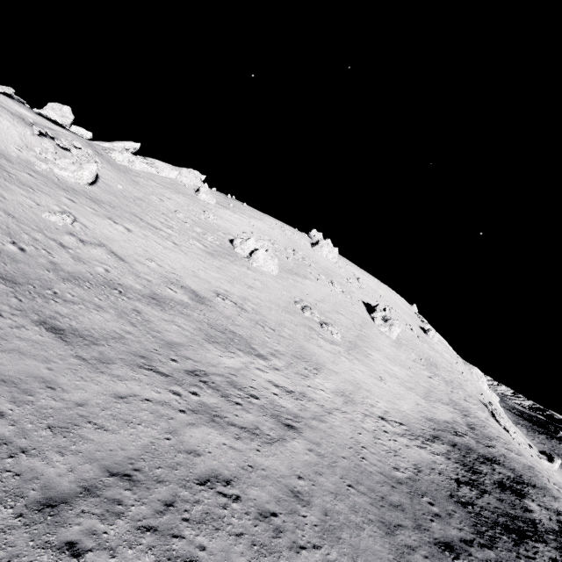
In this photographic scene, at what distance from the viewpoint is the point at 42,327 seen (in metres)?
10.9

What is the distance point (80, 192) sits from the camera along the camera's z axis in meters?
25.4

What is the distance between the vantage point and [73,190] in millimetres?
24922

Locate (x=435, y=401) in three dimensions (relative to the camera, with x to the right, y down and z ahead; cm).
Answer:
(1806, 1407, 3275)

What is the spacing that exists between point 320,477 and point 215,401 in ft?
18.2

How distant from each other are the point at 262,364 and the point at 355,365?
1363 cm

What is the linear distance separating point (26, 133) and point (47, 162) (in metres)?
4.10

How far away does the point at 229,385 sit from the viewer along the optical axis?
1470cm

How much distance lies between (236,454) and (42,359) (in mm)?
7589

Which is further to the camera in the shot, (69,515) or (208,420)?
(208,420)

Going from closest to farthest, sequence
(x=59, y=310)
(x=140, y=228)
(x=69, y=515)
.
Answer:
(x=69, y=515) < (x=59, y=310) < (x=140, y=228)

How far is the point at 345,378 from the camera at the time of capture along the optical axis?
24.9m

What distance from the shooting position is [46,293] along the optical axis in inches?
503

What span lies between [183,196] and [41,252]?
34372 mm

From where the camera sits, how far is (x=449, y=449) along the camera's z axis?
2292cm

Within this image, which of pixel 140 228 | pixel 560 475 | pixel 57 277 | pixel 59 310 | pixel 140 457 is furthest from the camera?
pixel 560 475

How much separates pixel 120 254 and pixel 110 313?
300 inches

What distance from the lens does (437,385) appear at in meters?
38.9

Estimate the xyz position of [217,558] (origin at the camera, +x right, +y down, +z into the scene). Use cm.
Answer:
(-157, 684, 691)

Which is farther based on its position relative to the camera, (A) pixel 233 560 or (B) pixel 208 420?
(B) pixel 208 420

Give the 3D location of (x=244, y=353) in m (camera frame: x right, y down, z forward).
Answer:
(-2.42, 4.82, 18.69)

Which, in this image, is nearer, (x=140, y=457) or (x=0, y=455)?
(x=0, y=455)

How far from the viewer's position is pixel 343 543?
30.8 ft
